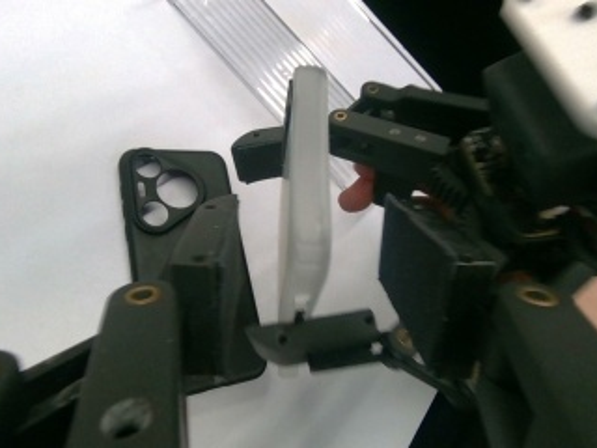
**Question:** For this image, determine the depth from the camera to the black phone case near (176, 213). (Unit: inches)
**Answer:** 10 in

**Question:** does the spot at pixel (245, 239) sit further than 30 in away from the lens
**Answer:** No

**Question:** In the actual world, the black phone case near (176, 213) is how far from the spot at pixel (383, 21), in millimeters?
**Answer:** 424 mm

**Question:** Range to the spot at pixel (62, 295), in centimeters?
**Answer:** 23 cm

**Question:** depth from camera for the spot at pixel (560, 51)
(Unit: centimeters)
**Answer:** 12 cm

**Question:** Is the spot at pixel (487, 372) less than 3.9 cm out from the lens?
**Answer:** No

